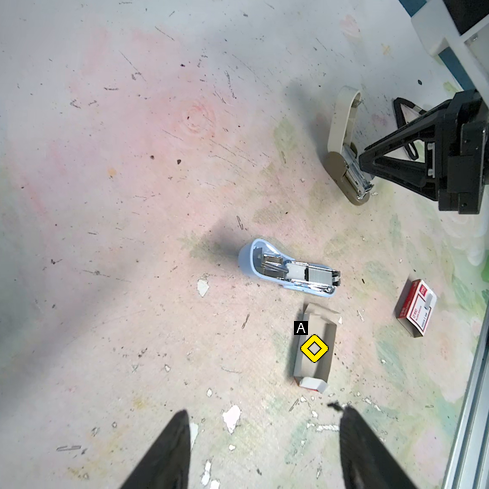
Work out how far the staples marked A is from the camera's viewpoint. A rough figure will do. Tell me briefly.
Estimated at 26 centimeters.

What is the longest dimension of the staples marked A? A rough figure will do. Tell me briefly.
Looks like 7 centimeters.

